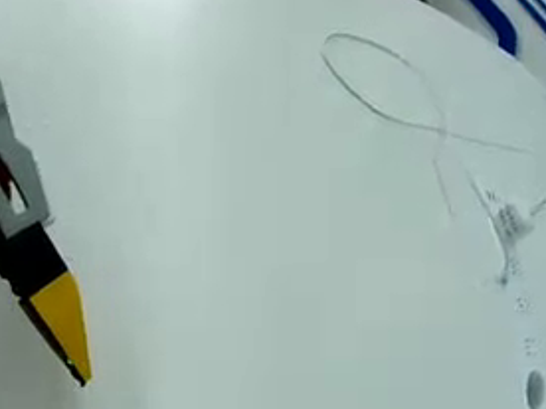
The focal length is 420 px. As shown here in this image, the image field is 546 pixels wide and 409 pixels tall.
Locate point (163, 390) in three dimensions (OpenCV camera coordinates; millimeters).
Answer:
(-55, 100, 202)

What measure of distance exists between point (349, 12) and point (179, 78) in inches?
13.03

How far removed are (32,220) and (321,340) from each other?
0.619 feet

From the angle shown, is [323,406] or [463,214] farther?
[463,214]

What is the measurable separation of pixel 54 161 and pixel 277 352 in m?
0.191

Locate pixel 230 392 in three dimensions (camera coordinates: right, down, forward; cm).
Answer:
(-1.9, 10.4, 21.6)

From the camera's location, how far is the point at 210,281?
248 mm

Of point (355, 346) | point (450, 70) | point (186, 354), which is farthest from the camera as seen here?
point (450, 70)

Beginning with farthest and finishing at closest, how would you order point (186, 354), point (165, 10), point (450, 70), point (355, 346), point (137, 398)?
point (450, 70) > point (165, 10) > point (355, 346) > point (186, 354) > point (137, 398)

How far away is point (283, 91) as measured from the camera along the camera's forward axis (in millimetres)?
377

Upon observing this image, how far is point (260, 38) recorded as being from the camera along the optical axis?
41.7 centimetres

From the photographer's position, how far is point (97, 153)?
265mm

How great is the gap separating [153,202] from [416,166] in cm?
26.3

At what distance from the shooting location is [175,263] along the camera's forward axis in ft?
0.801

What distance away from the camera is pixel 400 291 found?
30.6 cm

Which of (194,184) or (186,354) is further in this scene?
(194,184)

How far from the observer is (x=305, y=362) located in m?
0.244

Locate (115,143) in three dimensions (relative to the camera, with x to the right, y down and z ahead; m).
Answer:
(-0.108, -0.045, 0.275)

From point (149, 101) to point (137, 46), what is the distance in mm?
75

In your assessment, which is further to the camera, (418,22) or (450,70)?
(418,22)

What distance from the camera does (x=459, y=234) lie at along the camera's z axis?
37.5cm

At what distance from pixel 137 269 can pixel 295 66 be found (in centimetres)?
27.3

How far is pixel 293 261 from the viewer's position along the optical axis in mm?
280
